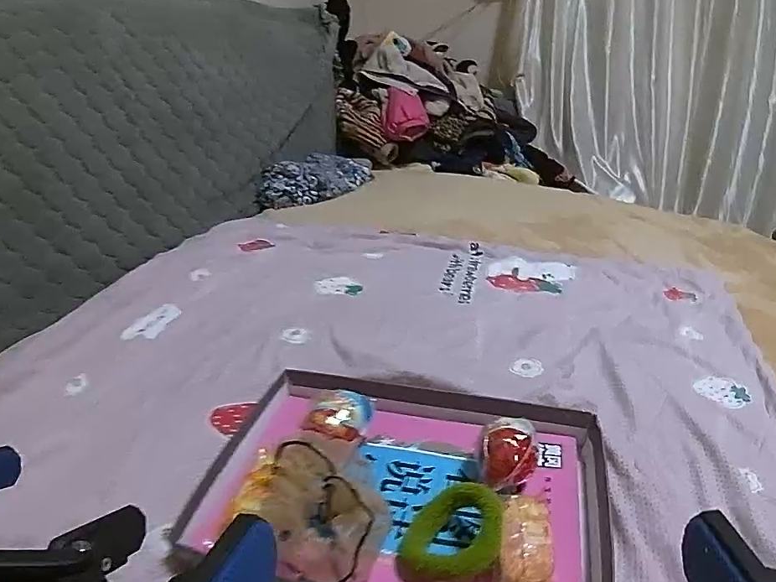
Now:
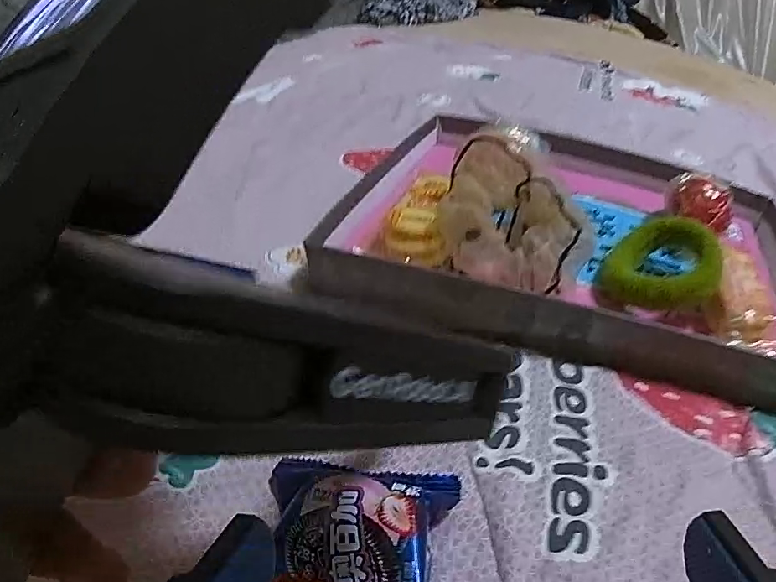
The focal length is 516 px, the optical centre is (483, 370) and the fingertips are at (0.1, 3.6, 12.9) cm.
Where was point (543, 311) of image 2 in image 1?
out of view
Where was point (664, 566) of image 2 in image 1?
out of view
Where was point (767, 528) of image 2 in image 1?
out of view
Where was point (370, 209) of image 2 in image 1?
[217, 497]
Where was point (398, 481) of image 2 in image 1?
out of view
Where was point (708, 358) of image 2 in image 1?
out of view
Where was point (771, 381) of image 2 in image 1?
out of view
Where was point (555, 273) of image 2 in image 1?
[353, 561]
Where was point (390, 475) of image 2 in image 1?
out of view
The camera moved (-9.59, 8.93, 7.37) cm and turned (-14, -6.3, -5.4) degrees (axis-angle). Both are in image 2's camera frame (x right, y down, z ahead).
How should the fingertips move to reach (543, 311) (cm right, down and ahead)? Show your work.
Same point in image 1: out of view, so can't triangulate
Depth ≈ 25.2 cm
Right of the camera = (x - centre x) * depth / focal length = (543 - 483) * 25.2 / 516 = 2.9 cm
Down from the camera = (y - centre y) * depth / focal length = (311 - 370) * 25.2 / 516 = -2.9 cm
From the fingertips = (right, down, depth) - fingertips = (2.9, -2.9, 25.2) - (0.1, 3.6, 12.9) = (2.8, -6.5, 12.3) cm
Would closing now pinch that exact spot? no
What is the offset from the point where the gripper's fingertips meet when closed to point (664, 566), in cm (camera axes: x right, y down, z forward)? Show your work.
Same point in image 1: out of view, so can't triangulate
Depth ≈ 17.4 cm
Right of the camera ≈ 6.7 cm
Down from the camera ≈ 7.3 cm
From the fingertips = (right, down, depth) - fingertips = (6.7, 7.3, 17.4) - (0.1, 3.6, 12.9) = (6.6, 3.7, 4.5) cm
Would closing now pinch that exact spot? no
